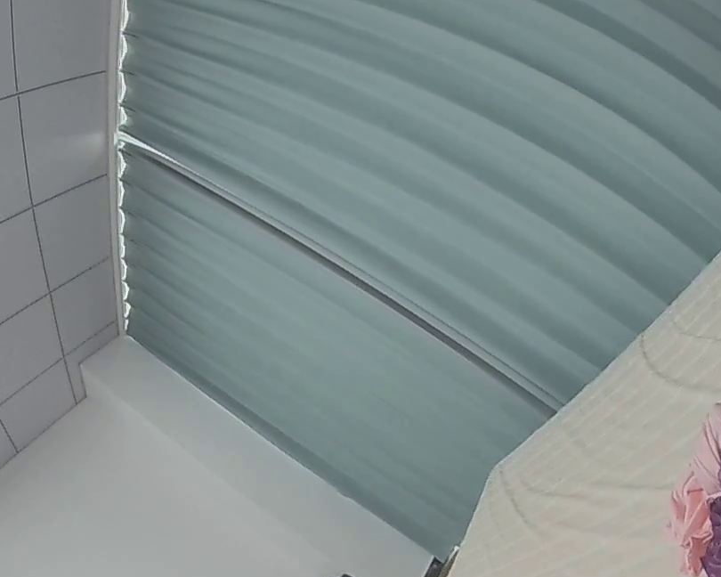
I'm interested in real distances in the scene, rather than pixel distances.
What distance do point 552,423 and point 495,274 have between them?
1.977 ft

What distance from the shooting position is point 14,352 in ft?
7.691

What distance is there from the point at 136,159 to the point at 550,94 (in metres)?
2.083

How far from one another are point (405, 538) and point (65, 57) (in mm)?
3436

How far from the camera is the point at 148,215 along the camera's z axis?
8.487ft

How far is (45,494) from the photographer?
2.516 meters

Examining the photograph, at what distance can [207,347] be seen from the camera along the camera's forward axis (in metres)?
2.916

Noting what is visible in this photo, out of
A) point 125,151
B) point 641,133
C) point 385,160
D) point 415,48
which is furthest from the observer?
point 125,151

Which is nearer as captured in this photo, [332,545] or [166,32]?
[166,32]

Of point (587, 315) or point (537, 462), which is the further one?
point (587, 315)

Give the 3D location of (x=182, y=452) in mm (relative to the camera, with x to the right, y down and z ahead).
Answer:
(-1217, 1092, 2836)

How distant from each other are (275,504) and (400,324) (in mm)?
1571

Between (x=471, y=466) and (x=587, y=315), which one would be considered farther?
(x=471, y=466)

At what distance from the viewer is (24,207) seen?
2030mm

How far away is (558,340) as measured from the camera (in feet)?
5.870

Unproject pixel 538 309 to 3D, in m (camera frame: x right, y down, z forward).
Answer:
(0.699, 0.064, 1.779)

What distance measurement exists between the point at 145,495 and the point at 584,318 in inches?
113.46

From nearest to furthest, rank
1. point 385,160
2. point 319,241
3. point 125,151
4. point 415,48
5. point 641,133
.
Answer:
point 641,133
point 415,48
point 385,160
point 319,241
point 125,151

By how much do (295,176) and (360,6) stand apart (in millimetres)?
741

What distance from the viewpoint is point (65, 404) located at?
9.943 ft

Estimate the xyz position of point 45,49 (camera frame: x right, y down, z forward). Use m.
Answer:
(-1.354, -1.164, 1.744)

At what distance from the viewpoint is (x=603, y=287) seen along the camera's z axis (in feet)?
5.298

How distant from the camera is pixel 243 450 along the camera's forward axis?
2960 mm
